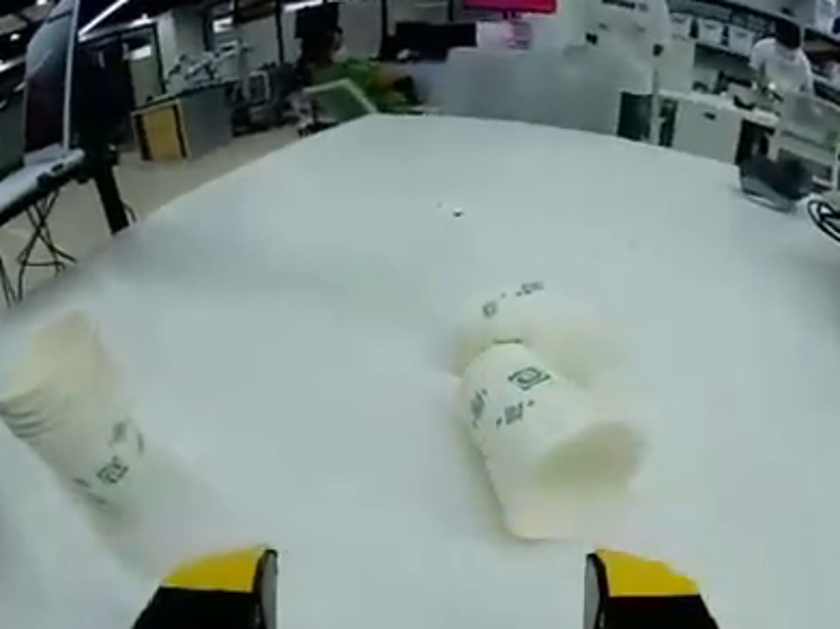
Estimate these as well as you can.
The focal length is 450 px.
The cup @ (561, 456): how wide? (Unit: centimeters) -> Approximately 6.0 centimeters.
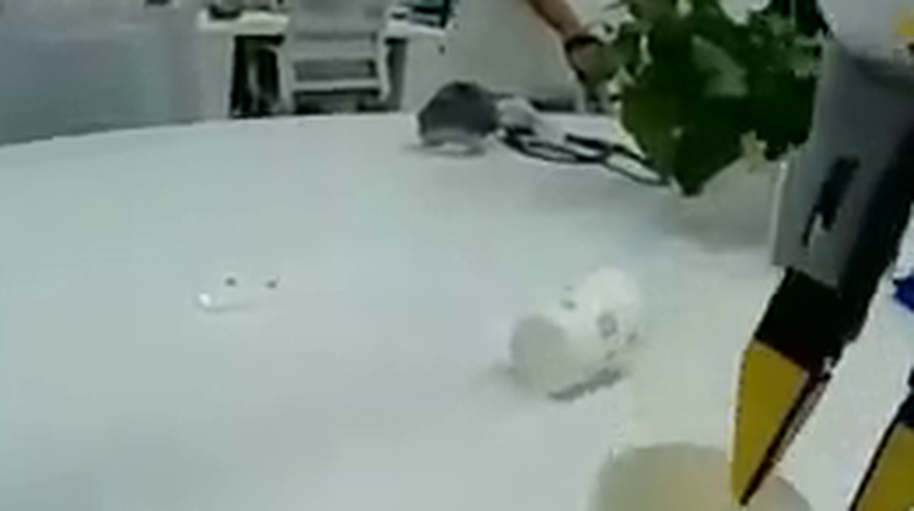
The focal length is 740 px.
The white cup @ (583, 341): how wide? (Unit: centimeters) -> Approximately 5.8 centimeters.
